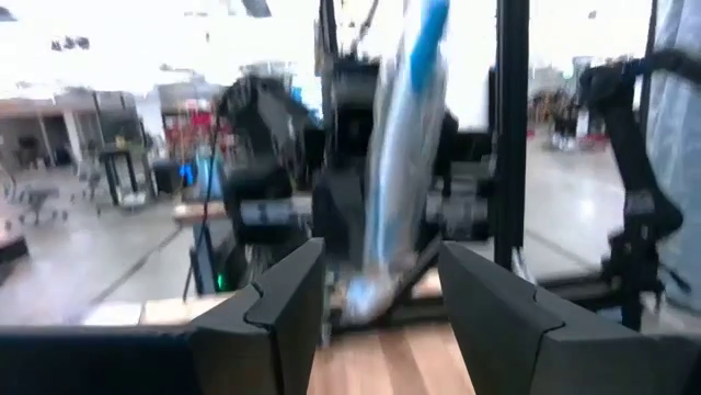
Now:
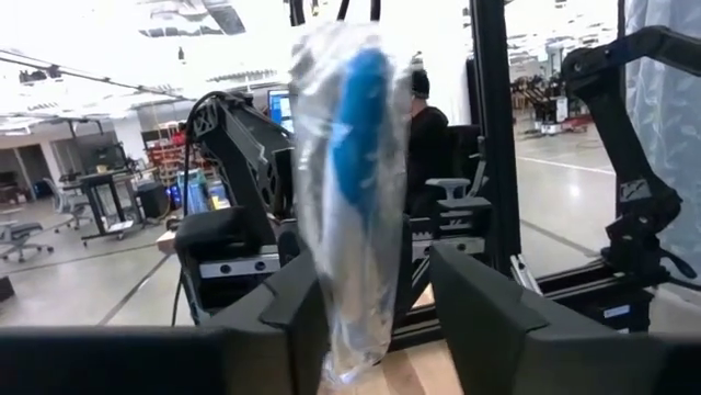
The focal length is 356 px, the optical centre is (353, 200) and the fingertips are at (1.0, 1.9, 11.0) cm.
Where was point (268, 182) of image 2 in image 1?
[295, 154]
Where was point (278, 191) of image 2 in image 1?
[303, 162]
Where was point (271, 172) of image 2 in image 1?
[298, 146]
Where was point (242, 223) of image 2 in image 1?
[280, 177]
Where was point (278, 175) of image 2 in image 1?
[305, 149]
